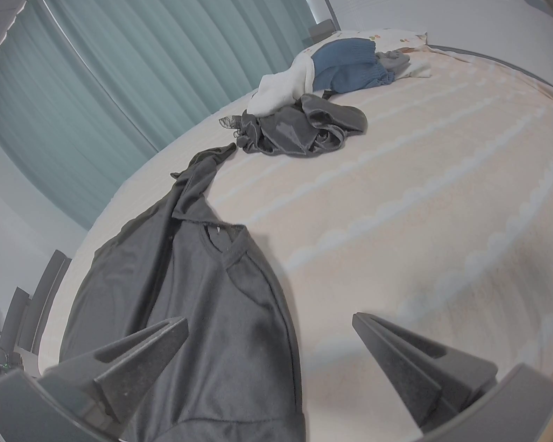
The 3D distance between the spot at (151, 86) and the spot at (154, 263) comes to 62.9 inches.
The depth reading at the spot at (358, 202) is 6.2 inches.
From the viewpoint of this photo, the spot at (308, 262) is 5.6 inches away.
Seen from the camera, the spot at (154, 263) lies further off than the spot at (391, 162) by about 1.9 inches.
